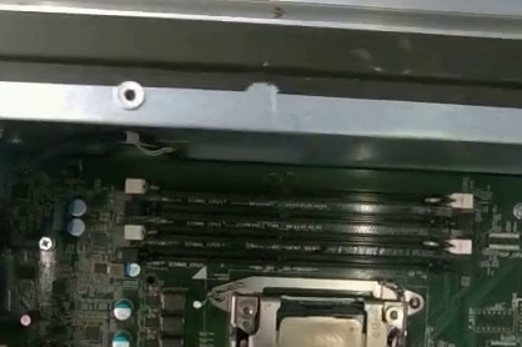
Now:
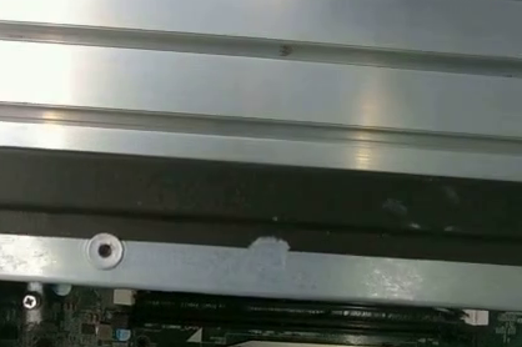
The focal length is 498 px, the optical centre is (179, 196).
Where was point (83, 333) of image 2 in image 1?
[95, 273]
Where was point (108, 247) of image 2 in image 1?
[132, 92]
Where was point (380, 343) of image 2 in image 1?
[372, 277]
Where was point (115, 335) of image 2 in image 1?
[126, 271]
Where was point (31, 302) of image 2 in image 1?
[47, 244]
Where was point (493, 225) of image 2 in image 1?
[443, 70]
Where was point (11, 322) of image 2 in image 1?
[29, 263]
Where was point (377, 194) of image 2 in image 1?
[348, 46]
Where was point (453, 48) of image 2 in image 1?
[437, 6]
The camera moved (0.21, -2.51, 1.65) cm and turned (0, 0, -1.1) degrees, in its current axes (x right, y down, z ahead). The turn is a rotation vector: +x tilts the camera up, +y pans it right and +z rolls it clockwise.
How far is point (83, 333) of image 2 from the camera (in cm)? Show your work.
Same point in image 1: (95, 273)
Lens distortion: small
With the camera's turn undone = (95, 273) rotated by (0, 0, 1.1) degrees = (94, 271)
Shift in y = 271 - 333 = -62 px
Pixels from centre = 271 - 196 = 75 px
Depth = (focal length * move down - pixels from centre * move ahead) / shift = (498 * (-2.51) - 75 * 1.65) / (-62) = (-1249.98 - 123.75) / (-62) = -1373.73 / (-62) = 22.2 cm
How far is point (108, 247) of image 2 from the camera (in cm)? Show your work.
Same point in image 1: (132, 92)
Lens distortion: small
With the camera's turn undone = (132, 92) rotated by (0, 0, 1.1) degrees = (134, 91)
Shift in y = 91 - 247 = -156 px
Pixels from centre = 91 - 196 = -105 px
Depth = (focal length * move down - pixels from centre * move ahead) / shift = (498 * (-2.51) - (-105) * 1.65) / (-156) = (-1249.98 - (-173.25)) / (-156) = -1076.73 / (-156) = 6.9 cm
